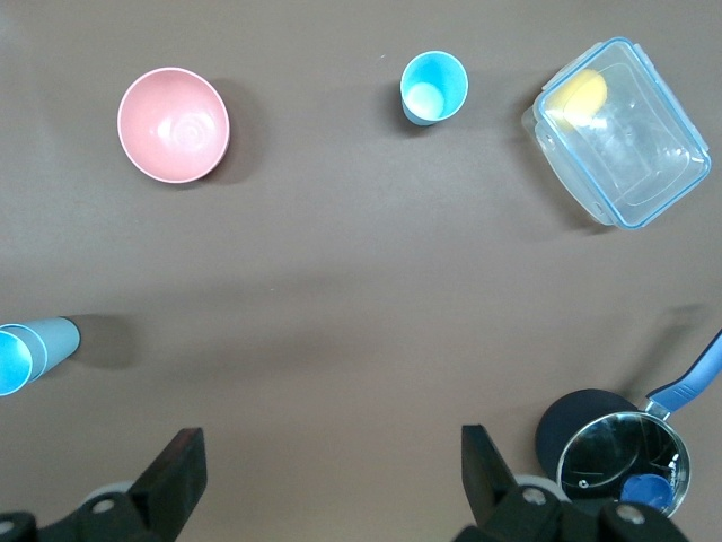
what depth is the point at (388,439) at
63.6 centimeters
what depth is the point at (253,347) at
61.3 centimeters
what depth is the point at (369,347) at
61.5 centimeters
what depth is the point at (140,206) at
58.5 centimeters
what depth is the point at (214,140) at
56.2 centimeters
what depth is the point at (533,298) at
60.8 centimeters
